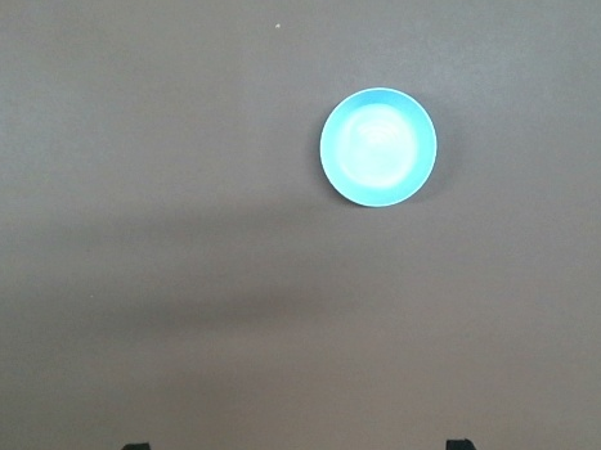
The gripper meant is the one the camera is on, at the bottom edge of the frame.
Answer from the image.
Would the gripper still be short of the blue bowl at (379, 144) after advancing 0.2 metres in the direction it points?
Yep

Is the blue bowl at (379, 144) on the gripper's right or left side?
Right

